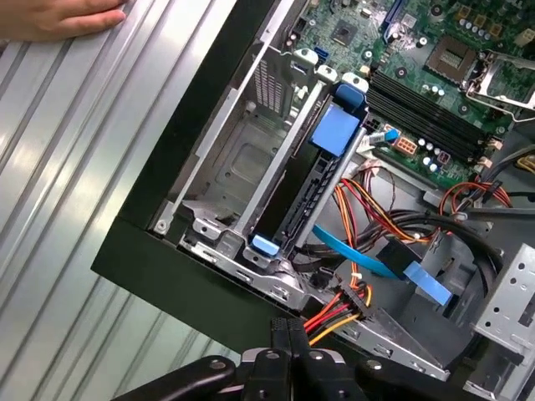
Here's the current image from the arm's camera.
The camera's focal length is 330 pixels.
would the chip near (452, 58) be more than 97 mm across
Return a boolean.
false

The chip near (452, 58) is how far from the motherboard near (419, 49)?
around 35 mm

